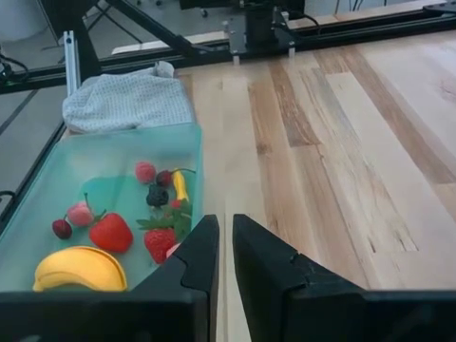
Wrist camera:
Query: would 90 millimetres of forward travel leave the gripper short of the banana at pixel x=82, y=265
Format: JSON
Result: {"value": true}
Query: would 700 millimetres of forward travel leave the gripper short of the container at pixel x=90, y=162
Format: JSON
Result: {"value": false}
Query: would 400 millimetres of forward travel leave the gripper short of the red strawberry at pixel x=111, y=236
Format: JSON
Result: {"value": false}
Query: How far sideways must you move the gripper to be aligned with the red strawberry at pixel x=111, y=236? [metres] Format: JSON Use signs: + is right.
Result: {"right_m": -0.098}
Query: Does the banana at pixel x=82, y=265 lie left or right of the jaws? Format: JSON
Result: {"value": "left"}
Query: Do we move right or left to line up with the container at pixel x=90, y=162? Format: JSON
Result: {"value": "left"}
